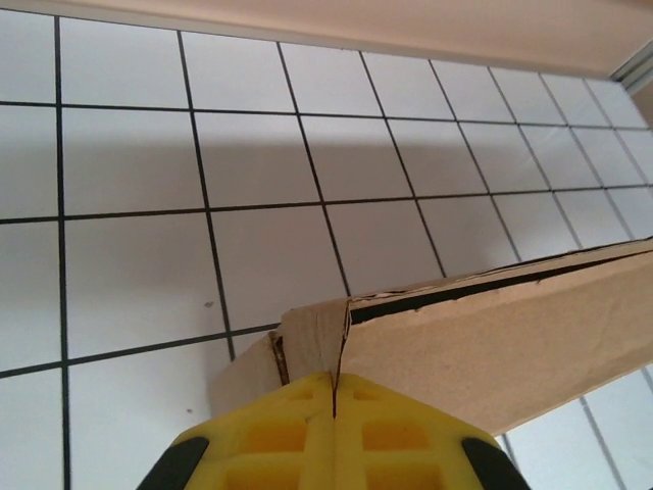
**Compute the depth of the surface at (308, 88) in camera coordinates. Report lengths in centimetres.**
Roughly 41.3 cm

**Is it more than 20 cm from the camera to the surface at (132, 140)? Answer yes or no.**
Yes

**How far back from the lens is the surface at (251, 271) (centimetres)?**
Roughly 30.9 cm

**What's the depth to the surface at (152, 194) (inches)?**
Roughly 12.1 in

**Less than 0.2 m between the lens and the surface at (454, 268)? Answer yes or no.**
No

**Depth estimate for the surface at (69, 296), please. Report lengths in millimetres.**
Roughly 260 mm

